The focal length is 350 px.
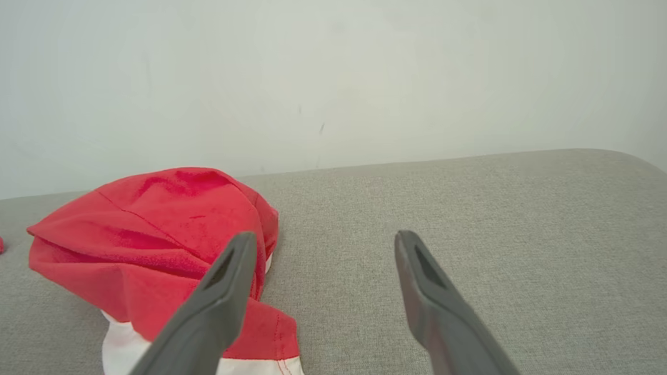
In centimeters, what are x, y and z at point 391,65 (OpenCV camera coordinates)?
(8.7, -18.4, 53.2)

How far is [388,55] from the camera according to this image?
52.5 cm

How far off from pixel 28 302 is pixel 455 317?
0.365 meters

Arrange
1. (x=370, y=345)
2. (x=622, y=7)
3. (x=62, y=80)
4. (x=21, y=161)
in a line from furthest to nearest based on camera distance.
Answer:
(x=21, y=161), (x=62, y=80), (x=622, y=7), (x=370, y=345)

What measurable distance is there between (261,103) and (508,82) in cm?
38.8

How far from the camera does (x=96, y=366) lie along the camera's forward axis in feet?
0.758

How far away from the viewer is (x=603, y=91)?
0.537m

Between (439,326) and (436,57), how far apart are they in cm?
51.8

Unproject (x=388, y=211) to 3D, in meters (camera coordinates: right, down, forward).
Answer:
(0.054, 0.024, 0.347)

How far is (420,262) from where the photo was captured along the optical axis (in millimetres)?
93

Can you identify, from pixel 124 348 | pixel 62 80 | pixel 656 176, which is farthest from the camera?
pixel 62 80

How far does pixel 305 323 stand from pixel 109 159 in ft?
1.858

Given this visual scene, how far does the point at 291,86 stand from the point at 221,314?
1.679ft

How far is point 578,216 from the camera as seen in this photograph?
0.320 m

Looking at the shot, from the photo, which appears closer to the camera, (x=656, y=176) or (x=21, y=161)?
(x=656, y=176)

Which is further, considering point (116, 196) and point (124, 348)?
point (116, 196)

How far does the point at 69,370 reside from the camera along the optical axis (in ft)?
0.756

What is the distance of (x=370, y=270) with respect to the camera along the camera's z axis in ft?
0.915

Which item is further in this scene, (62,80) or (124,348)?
(62,80)

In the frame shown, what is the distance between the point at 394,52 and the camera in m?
0.523

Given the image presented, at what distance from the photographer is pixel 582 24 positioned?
0.491 metres

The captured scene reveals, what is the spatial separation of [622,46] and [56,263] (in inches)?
28.12

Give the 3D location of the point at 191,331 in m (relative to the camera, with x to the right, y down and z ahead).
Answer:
(-0.030, 0.030, 0.071)
